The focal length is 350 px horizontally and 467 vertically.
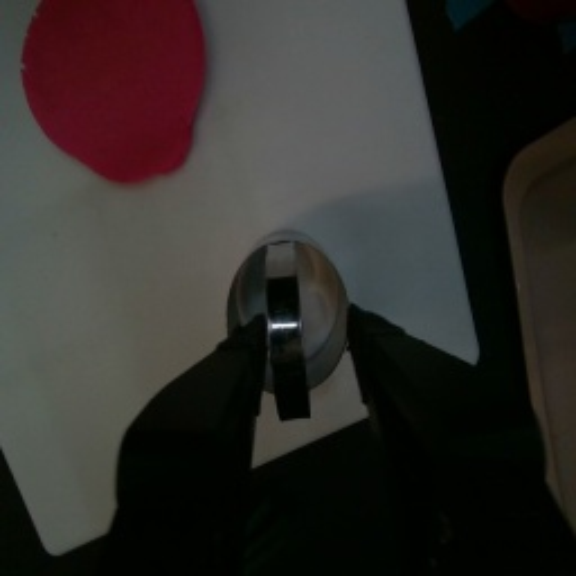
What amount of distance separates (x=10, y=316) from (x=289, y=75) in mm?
179

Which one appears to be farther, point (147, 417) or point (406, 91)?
point (406, 91)

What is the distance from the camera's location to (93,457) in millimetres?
204

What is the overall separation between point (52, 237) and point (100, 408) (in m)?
0.07

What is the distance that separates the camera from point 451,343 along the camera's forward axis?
0.636 feet

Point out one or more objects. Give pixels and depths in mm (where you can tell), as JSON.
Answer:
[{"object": "flat red dough", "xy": [109, 86], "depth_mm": 170}, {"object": "white cutting board", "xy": [340, 136], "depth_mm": 179}, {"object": "round metal cutter", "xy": [289, 298]}]

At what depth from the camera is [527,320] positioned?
0.19 meters

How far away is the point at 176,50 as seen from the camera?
0.550 ft

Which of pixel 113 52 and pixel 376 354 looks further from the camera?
pixel 113 52

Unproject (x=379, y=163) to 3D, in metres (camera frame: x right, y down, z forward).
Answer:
(0.047, -0.048, 0.181)

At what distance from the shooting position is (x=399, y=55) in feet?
0.57

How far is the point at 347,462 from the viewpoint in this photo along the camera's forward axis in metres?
0.20

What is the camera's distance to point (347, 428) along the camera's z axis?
200mm

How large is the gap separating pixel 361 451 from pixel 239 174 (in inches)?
5.26

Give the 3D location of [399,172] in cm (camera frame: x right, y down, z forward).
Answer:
(5.8, -4.5, 18.1)

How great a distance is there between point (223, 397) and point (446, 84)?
164mm

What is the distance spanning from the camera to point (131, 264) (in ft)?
0.62

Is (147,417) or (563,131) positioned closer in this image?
(147,417)
